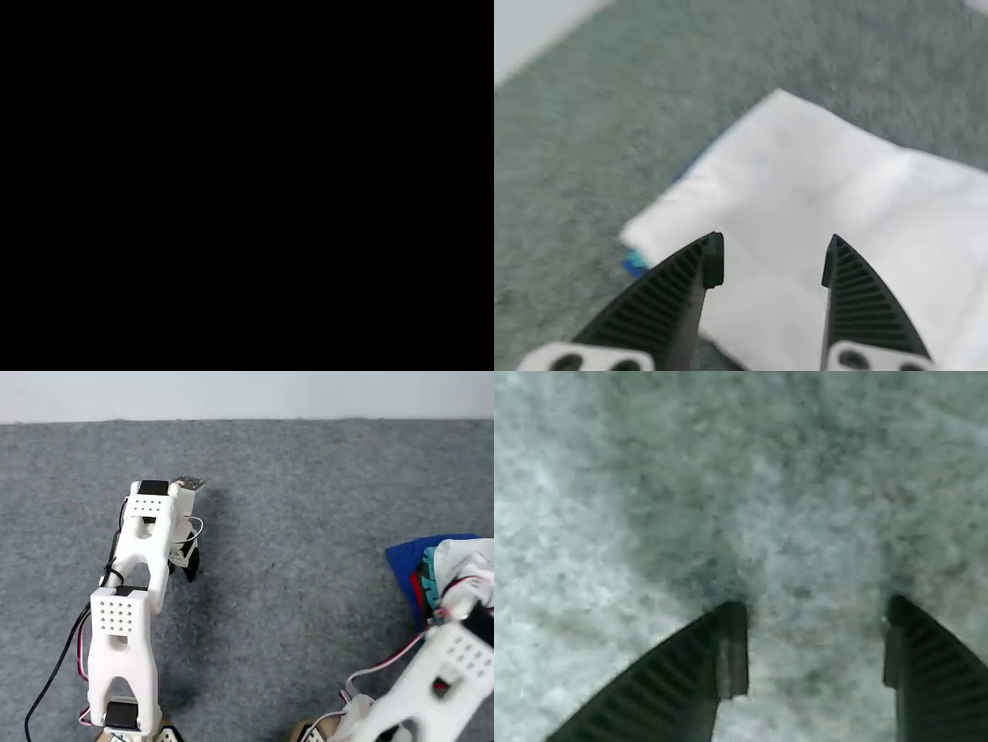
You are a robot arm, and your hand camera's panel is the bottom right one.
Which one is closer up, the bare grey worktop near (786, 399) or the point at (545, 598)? the bare grey worktop near (786, 399)
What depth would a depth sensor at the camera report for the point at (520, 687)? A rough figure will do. 126mm
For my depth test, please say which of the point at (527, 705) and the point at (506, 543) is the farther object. the point at (527, 705)
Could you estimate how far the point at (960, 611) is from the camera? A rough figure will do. 116mm
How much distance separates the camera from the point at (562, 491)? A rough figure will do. 98mm
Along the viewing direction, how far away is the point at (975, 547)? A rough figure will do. 106mm
